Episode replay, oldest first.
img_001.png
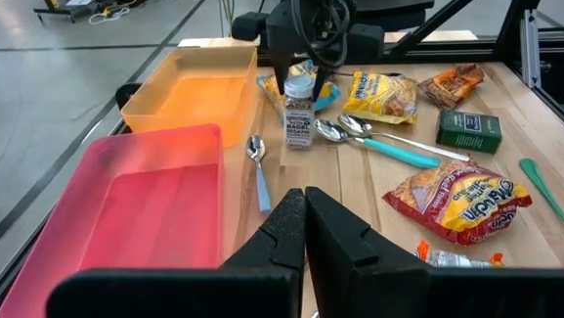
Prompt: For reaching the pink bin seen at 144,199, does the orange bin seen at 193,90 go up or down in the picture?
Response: down

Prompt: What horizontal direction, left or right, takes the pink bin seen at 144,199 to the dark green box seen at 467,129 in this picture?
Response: right

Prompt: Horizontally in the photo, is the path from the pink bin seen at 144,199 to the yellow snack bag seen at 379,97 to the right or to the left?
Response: right

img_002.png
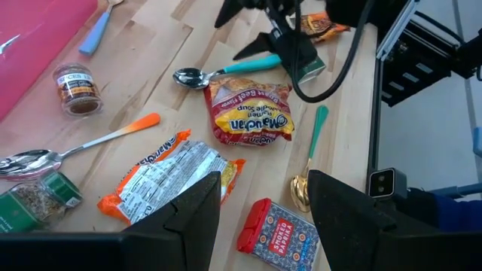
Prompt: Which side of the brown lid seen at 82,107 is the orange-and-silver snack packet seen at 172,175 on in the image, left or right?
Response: right

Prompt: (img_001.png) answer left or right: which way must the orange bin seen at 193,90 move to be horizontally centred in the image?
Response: right

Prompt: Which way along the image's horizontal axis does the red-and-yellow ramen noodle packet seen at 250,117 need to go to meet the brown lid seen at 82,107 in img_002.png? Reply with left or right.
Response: left

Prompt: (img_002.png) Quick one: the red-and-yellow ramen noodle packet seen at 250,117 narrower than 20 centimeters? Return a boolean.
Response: true

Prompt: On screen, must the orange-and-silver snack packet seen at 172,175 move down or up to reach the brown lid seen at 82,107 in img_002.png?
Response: up

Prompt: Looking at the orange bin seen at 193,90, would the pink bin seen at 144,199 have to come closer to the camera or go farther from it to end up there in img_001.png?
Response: farther

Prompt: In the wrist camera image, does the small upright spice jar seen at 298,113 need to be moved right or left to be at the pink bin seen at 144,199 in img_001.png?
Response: left

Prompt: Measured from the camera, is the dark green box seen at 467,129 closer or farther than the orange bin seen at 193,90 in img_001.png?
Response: closer

